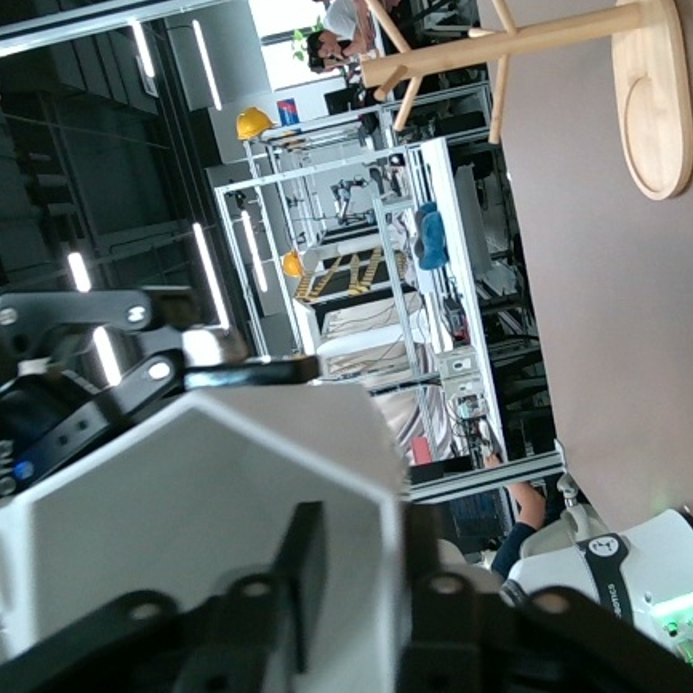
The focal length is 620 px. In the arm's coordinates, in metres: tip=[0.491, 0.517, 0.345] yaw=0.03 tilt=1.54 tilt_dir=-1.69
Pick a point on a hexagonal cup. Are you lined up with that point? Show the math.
Hexagonal cup: pixel (192, 519)
Where the gripper would land if lowered straight down: (363, 536)
Offset right in the image ≈ -0.013 m
Offset up in the image ≈ -0.004 m
Image right, in the arm's axes = (cos(yaw), sin(yaw)) = (cos(0.03), sin(0.03)) = (1.000, 0.030)
Image up, in the arm's axes = (-sin(yaw), cos(yaw)) = (-0.030, 1.000)
Move = offset right × image right + offset up × image up = -0.013 × (1.000, 0.030) + (-0.004) × (-0.030, 1.000) = (-0.013, -0.004) m
Target = tip + move = (0.491, 0.517) + (-0.013, -0.004) = (0.478, 0.513) m
Length of the move = √((-0.013)² + (-0.004)²) = 0.014 m
Lined up (within 0.02 m)? 0.014 < 0.02, so yes
